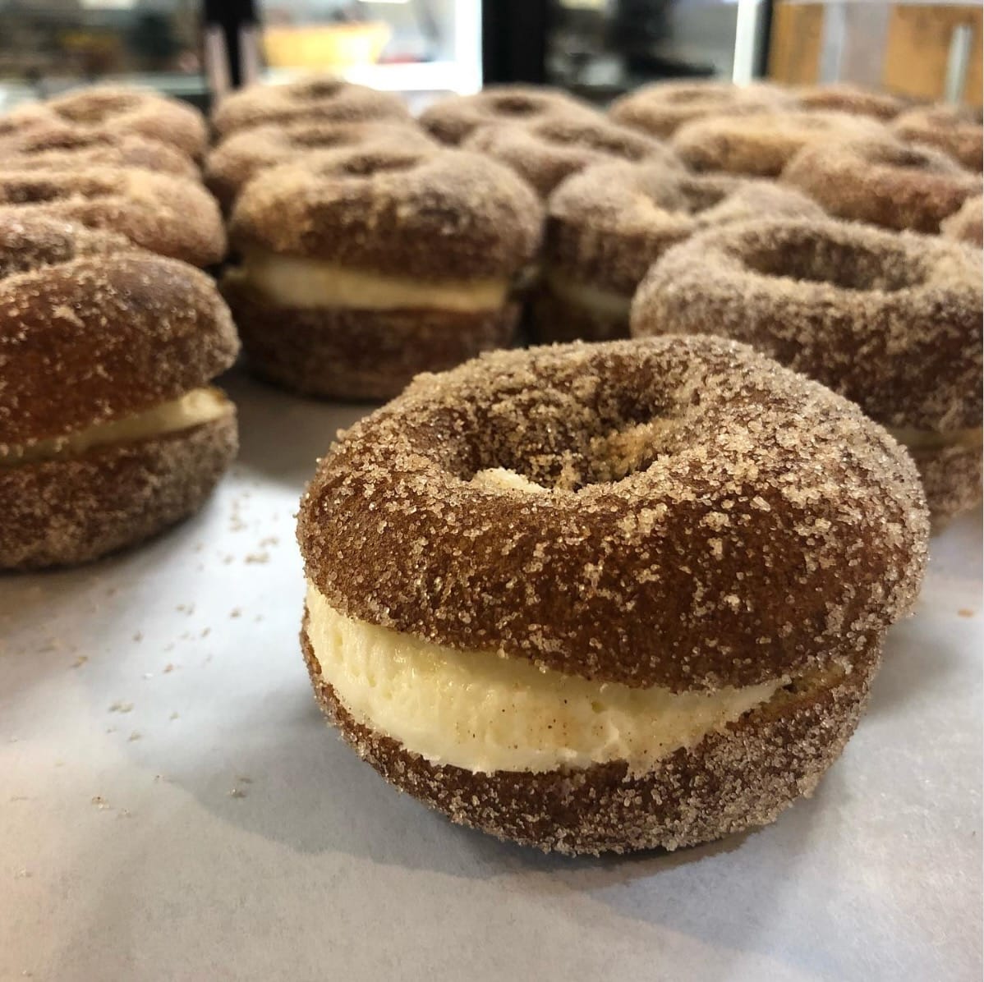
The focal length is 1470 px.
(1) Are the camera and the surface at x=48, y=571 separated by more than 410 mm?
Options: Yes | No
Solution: No
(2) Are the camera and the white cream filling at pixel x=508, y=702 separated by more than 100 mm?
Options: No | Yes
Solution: Yes
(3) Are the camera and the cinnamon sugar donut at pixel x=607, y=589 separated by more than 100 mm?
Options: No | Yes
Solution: Yes
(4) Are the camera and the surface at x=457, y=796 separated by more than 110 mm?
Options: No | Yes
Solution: Yes
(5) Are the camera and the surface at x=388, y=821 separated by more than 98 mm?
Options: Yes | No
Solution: Yes
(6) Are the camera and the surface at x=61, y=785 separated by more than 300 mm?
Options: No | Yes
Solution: No
